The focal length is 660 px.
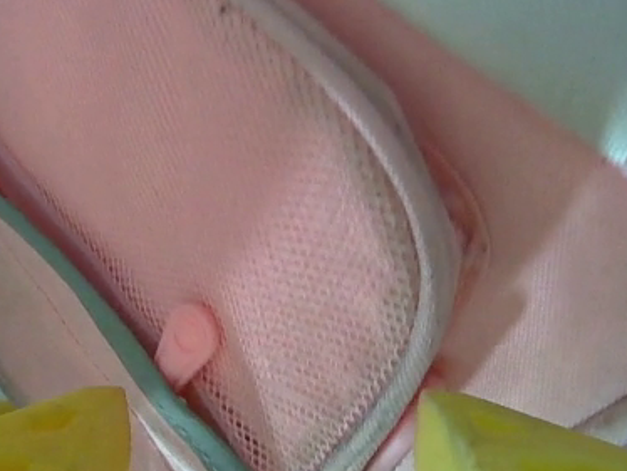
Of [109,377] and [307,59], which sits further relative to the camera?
[109,377]

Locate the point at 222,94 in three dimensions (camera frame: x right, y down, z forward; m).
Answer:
(-0.018, -0.028, 0.128)

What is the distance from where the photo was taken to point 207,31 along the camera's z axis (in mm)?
125

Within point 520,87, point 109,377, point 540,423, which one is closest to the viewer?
point 540,423

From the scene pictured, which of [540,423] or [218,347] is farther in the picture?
[218,347]

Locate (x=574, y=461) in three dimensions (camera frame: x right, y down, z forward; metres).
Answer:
(0.028, 0.024, 0.076)

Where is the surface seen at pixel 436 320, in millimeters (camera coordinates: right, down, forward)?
(20, 14, 114)

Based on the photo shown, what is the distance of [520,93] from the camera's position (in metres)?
0.11

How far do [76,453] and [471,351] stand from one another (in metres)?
0.08

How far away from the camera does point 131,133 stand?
148 millimetres

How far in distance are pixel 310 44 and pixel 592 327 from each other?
0.220 feet

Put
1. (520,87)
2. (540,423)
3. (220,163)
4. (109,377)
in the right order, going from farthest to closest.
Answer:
(109,377) > (220,163) > (520,87) > (540,423)

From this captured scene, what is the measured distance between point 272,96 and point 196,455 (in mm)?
86

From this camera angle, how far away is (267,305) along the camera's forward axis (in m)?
0.14

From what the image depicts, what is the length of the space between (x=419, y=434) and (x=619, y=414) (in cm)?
4.5

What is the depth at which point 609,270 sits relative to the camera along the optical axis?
0.11m

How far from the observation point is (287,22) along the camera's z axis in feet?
0.37

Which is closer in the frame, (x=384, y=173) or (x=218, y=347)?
(x=384, y=173)

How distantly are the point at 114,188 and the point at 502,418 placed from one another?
0.11 m

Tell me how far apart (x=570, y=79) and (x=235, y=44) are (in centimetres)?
5.9

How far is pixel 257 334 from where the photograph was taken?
5.46 inches

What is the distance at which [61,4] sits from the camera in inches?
5.95

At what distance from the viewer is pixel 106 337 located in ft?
0.55
